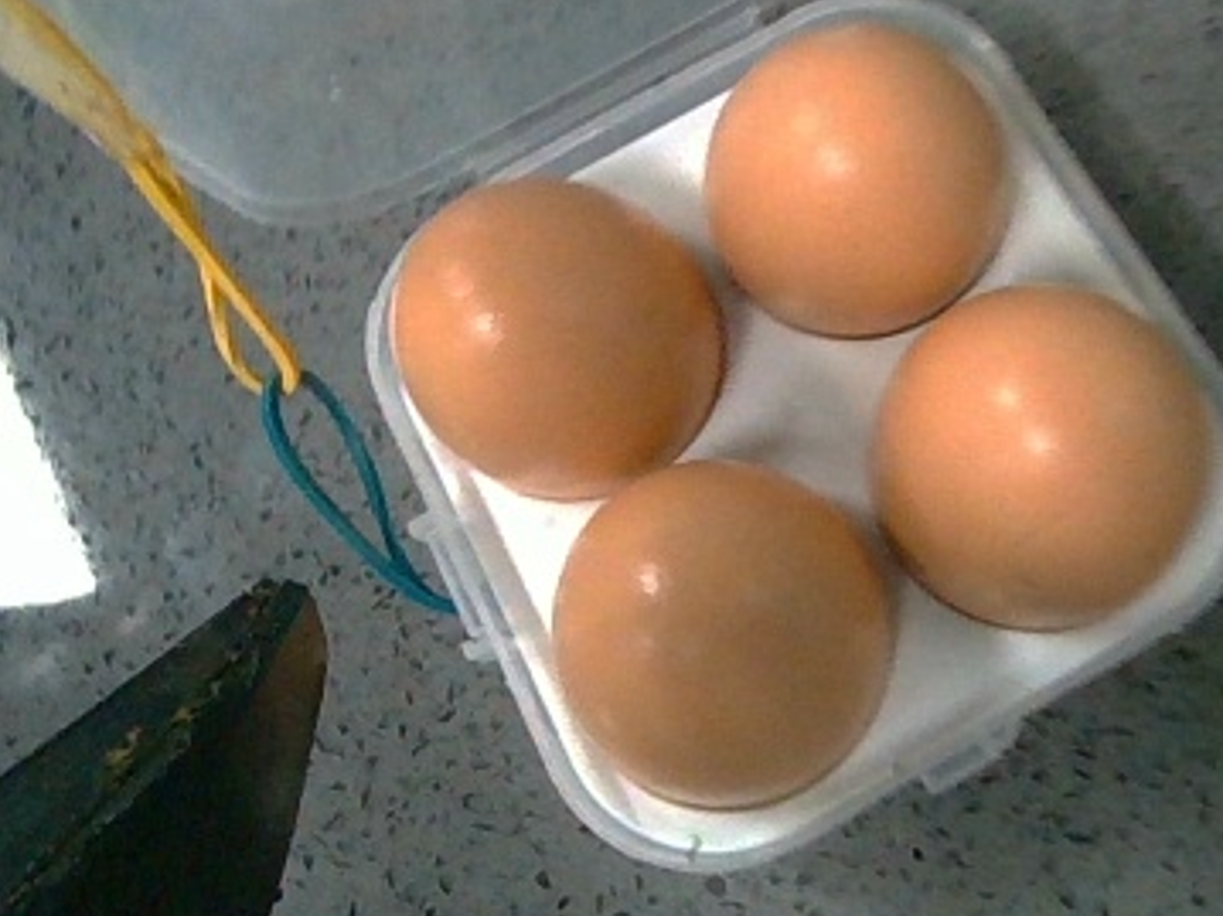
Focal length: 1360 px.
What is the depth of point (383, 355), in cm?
18.8
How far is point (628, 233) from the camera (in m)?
0.175
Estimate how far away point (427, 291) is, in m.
0.166
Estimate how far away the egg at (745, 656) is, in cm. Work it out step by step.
Real span ≈ 4.0 cm
Edges: (599, 510), (842, 753)
Span in pixels = √((842 - 599)² + (753 - 510)²) = 344 px
Depth = focal length · real span / span in pixels = 1360 · 4.0 / 344 = 15.8 cm
